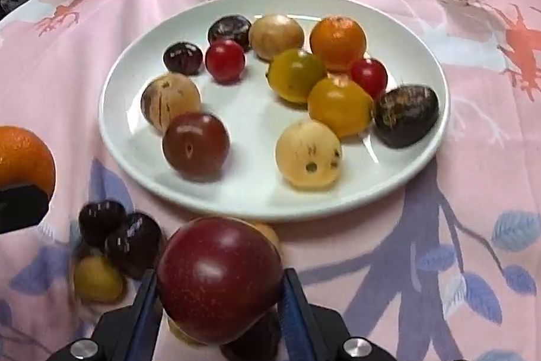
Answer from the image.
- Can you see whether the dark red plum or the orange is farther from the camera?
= orange
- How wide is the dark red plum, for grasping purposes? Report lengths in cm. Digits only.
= 3.8
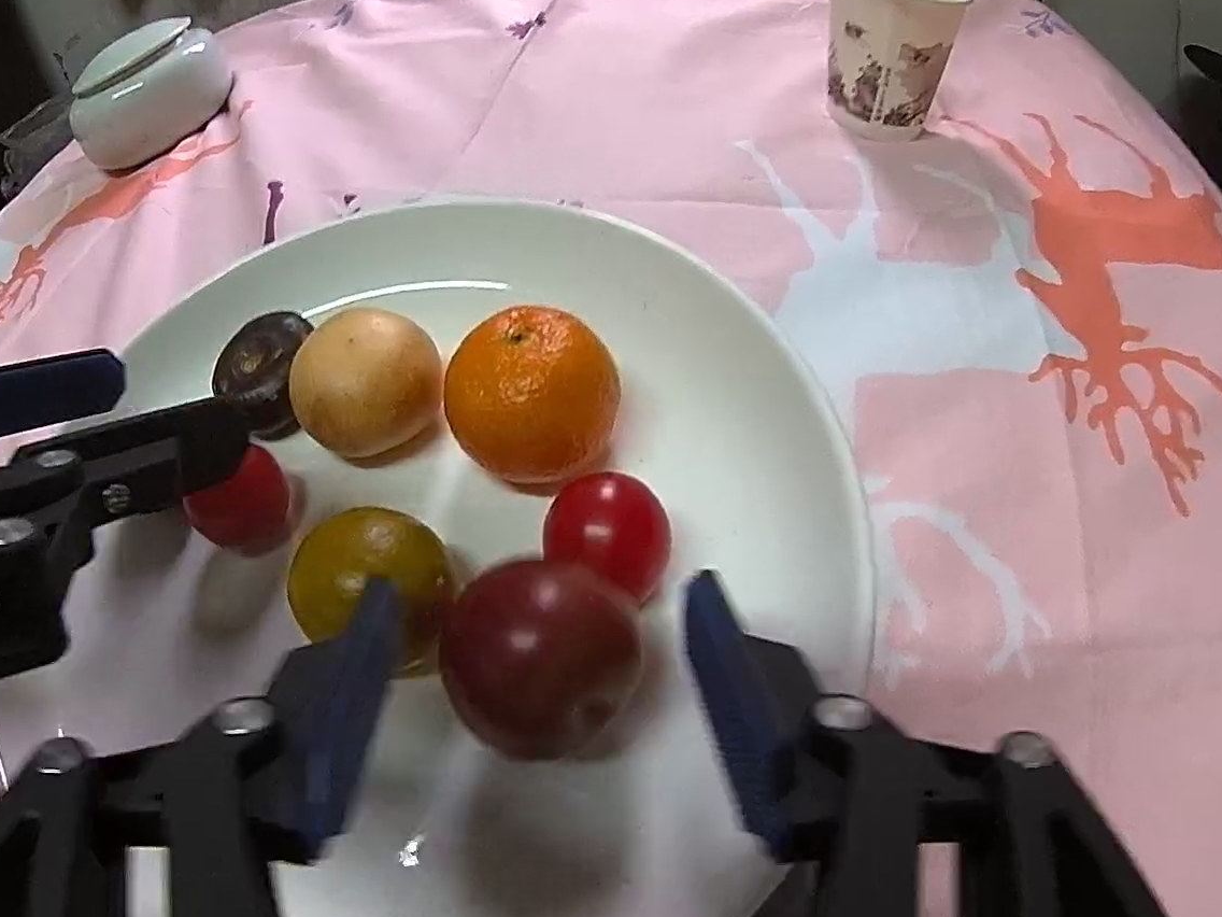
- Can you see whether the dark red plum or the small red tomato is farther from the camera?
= small red tomato
